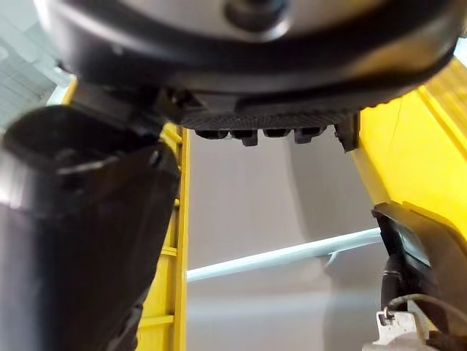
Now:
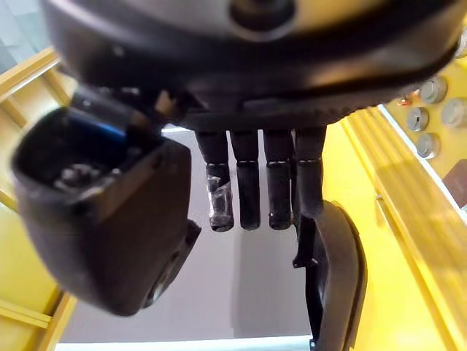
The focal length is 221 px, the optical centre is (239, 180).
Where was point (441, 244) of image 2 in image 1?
[454, 83]
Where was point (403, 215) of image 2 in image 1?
hidden
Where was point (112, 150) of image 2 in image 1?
on the gripper
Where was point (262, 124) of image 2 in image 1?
on the gripper
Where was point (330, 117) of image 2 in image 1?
on the gripper
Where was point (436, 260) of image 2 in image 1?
[450, 93]
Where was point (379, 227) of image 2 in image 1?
hidden
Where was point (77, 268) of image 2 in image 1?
on the gripper
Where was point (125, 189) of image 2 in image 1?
on the gripper
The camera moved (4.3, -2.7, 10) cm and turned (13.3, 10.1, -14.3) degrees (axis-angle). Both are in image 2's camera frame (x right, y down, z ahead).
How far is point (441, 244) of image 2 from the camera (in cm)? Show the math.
Same point in image 1: (454, 83)
Lens distortion: small
Corrected for the turn = (454, 83) rotated by (-13.3, -10.1, 14.3) degrees = (390, 189)
Parallax in y = 189 - 244 = -55 px
Pixels from centre = 189 - 180 = 9 px
Depth = (focal length * move down - pixels from centre * move ahead) / parallax = (221 * (-2.7) - 9 * 10) / (-55) = (-596.7 - 90) / (-55) = -686.7 / (-55) = 12.5 cm
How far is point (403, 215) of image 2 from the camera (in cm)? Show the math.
Same point in image 1: hidden, so can't triangulate
Depth by eye ~ 13.6 cm
